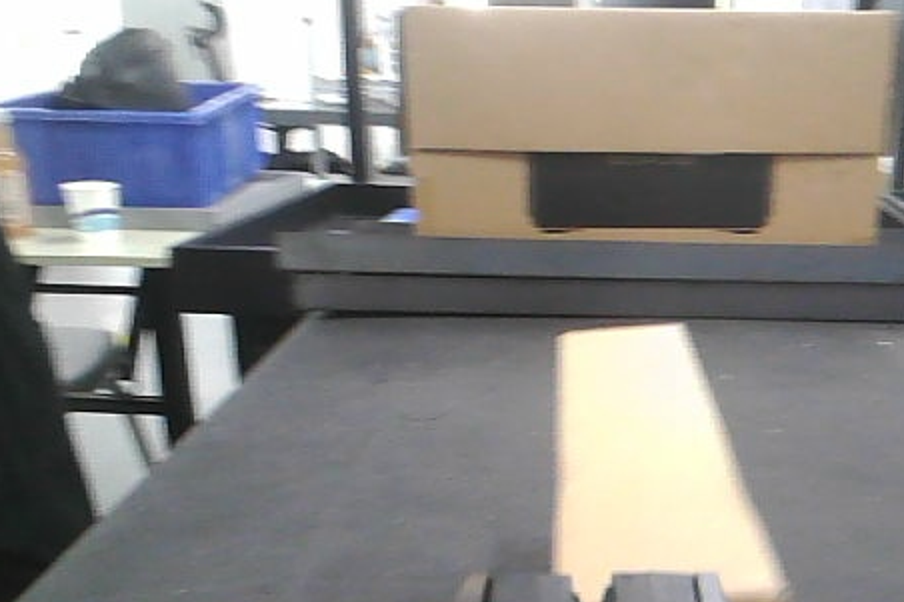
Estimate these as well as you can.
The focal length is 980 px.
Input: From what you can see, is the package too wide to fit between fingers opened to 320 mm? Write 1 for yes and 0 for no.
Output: 0
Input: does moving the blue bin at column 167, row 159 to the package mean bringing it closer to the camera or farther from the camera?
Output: Closer
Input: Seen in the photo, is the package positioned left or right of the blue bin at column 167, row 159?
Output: Right
